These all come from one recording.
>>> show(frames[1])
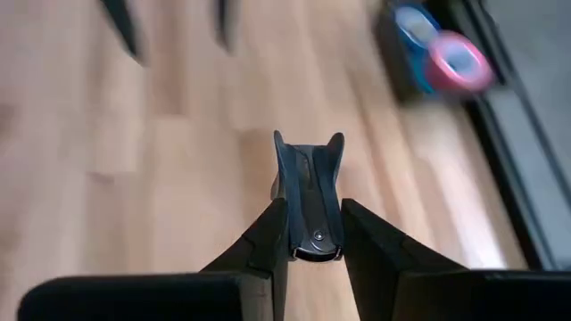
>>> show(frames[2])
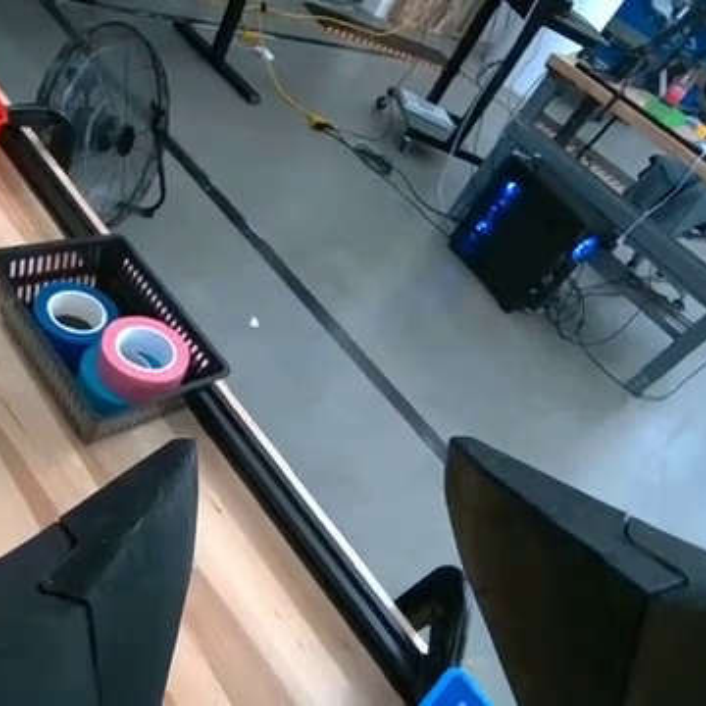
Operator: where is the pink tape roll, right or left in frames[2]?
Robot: left
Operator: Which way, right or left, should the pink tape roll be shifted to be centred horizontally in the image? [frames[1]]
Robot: left
